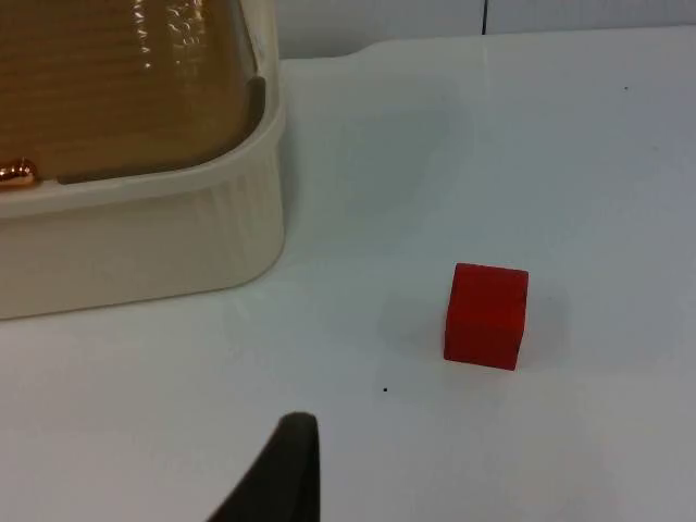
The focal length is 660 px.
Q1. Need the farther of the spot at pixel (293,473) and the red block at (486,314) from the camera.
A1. the red block at (486,314)

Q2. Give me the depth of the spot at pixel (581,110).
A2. about 62.6 cm

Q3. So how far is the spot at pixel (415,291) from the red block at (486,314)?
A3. about 8.9 cm

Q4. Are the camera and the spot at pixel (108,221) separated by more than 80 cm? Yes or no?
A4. no

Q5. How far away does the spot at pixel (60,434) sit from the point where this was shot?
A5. about 44.1 cm

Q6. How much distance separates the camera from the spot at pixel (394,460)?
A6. about 41.0 cm

